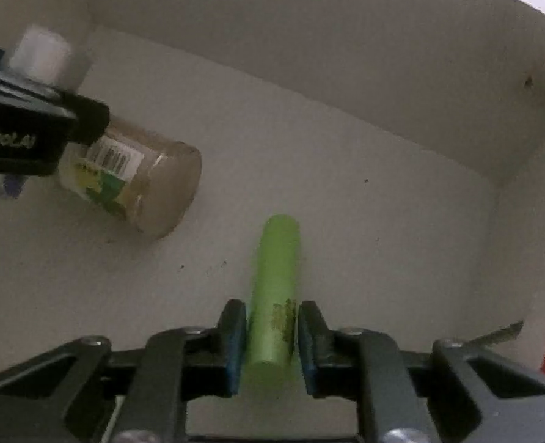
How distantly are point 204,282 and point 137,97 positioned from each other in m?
0.119

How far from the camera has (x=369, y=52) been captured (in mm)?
201

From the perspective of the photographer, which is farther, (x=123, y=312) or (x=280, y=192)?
(x=280, y=192)

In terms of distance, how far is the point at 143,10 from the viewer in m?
0.246

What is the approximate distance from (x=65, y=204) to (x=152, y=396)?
0.602 feet

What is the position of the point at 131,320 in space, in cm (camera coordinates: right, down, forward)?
(-6.6, 4.7, 20.4)

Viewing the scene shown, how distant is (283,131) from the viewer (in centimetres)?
24.3

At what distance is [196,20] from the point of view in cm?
23.5

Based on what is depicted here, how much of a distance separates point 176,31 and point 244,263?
145 millimetres

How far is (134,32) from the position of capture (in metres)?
0.268

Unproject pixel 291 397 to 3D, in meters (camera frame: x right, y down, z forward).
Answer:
(0.008, 0.078, 0.192)

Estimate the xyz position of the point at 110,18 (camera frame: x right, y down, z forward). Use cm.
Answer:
(-10.6, -13.2, 26.4)

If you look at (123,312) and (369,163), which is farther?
(369,163)

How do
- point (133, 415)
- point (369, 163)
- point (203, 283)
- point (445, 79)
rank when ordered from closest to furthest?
point (133, 415), point (445, 79), point (203, 283), point (369, 163)

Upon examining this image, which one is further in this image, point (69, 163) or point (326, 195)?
point (326, 195)

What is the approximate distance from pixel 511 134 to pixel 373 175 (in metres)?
0.074

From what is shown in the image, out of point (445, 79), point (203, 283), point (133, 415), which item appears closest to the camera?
point (133, 415)

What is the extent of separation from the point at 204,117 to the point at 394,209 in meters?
0.114

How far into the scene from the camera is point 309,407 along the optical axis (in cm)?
19.0

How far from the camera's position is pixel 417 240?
0.218m

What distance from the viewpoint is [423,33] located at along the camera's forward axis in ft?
0.576

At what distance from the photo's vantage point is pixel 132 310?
0.206 meters
